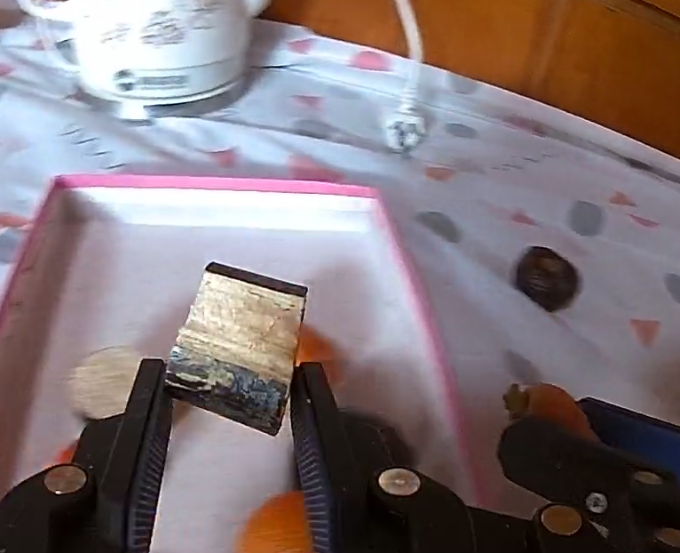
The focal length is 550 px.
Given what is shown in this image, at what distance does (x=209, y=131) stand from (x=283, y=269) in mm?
147

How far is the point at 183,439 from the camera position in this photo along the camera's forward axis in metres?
0.206

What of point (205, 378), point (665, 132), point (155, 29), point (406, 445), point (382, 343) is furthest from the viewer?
point (665, 132)

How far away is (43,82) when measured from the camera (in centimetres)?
40.7

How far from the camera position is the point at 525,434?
140mm

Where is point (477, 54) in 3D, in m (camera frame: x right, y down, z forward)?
(0.144, -0.213, 0.499)

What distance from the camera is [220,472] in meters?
0.200

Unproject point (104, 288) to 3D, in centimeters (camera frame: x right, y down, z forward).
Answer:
(-11.8, 0.7, 25.6)

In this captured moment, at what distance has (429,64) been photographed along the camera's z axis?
0.512 meters

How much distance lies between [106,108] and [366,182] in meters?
0.221

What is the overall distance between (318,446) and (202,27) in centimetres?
35.3

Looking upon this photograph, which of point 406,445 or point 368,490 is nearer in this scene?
point 368,490

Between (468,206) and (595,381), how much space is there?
14.8 cm

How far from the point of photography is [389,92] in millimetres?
487

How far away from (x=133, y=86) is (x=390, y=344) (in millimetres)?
276

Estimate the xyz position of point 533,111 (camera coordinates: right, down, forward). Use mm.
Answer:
(197, -156, 502)

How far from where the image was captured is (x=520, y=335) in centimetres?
29.4

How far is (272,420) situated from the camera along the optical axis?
10.8 cm

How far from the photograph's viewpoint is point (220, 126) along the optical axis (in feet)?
1.248

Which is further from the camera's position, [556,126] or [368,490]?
[556,126]

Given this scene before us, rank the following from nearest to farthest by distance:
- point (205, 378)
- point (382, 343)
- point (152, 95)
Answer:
point (205, 378)
point (382, 343)
point (152, 95)

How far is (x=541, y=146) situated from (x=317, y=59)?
225mm

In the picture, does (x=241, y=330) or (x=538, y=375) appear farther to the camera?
(x=538, y=375)
